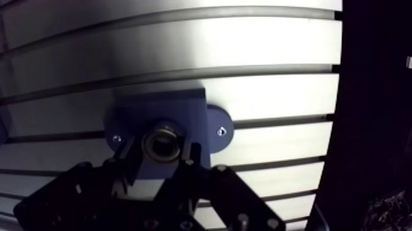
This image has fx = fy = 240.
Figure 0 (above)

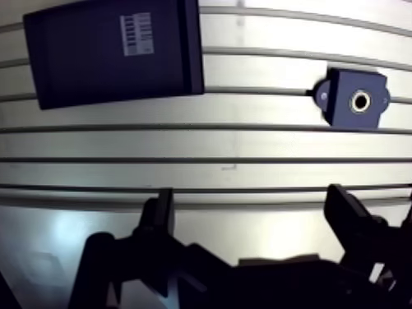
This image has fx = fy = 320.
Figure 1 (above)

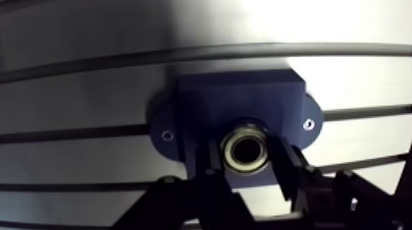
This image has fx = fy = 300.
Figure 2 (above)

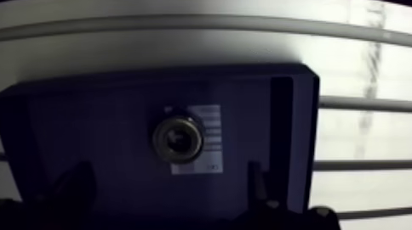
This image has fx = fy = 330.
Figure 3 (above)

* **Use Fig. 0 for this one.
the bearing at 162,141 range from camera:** 180 mm
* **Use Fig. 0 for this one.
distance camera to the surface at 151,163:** 198 mm
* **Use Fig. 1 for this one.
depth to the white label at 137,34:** 346 mm
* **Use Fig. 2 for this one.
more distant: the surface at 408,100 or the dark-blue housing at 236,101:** the surface at 408,100
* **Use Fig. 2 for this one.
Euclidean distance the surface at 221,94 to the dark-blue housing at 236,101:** 10 mm
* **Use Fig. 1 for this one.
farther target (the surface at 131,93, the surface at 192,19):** the surface at 131,93
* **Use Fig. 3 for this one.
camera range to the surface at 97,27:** 202 mm
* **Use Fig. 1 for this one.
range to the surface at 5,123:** 395 mm
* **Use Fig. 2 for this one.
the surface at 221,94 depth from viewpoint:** 173 mm
